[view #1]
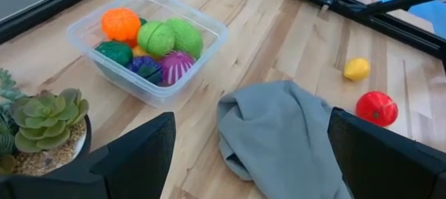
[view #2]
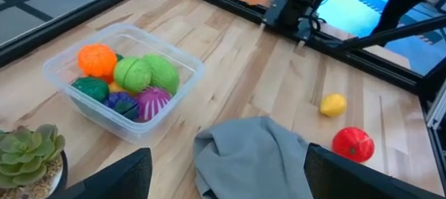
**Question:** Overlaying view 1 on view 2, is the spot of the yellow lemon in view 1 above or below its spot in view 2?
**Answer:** Above.

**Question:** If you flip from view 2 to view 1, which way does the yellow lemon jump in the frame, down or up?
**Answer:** Up.

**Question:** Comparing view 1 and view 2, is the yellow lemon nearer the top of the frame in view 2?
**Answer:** No.

